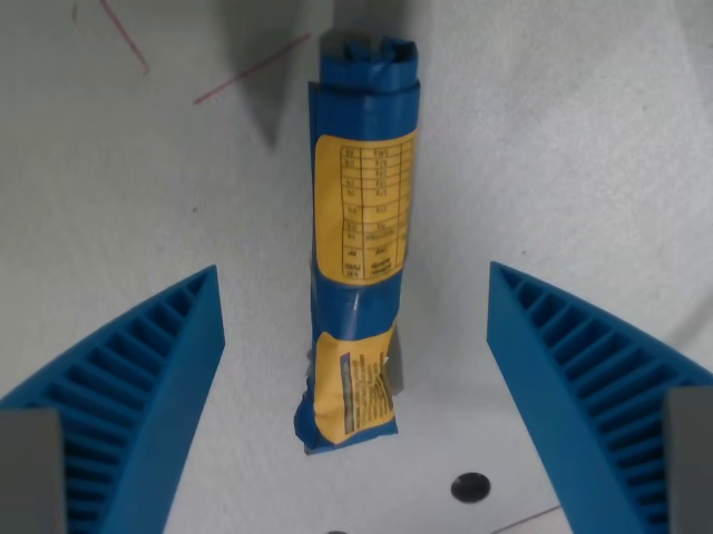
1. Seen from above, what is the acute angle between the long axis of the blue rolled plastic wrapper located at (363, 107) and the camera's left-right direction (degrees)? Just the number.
89
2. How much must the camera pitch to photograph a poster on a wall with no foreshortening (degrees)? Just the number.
64
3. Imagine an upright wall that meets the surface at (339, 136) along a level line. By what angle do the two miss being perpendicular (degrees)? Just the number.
34
